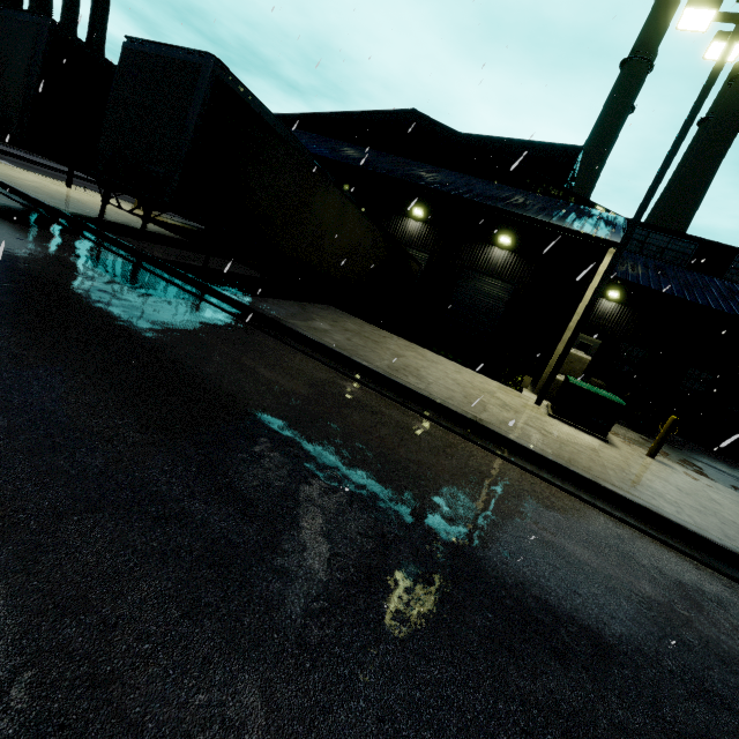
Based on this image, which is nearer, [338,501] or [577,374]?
[338,501]

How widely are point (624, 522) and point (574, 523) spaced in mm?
1285

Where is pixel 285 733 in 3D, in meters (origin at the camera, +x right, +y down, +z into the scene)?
(-0.41, 1.78, 1.80)

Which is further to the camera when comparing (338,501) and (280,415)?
(280,415)

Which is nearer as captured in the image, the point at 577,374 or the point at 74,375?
the point at 74,375

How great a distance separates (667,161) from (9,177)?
72.8 feet

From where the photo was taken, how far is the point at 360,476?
4.20 metres

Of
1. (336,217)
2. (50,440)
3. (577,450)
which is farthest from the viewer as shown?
(336,217)

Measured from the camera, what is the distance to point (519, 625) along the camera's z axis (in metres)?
3.00

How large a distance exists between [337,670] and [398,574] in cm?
97

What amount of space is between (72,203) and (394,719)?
18.5 metres

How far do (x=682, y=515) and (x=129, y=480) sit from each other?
26.4 ft

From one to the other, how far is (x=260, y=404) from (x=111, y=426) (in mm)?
1773

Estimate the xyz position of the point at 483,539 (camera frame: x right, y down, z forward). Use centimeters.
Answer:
(121, 181, 392)

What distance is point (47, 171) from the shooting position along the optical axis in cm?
2645

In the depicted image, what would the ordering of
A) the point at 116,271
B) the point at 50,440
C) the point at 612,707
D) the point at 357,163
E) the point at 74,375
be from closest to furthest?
the point at 612,707 < the point at 50,440 < the point at 74,375 < the point at 116,271 < the point at 357,163

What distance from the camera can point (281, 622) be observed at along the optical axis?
7.55 feet

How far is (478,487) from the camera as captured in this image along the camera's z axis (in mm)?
5012

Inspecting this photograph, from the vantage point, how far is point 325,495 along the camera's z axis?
11.9ft

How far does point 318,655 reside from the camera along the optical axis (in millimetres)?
2203

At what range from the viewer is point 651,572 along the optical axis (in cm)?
460

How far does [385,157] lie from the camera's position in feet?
63.8

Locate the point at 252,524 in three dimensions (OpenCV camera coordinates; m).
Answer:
(-0.94, 1.24, 2.95)
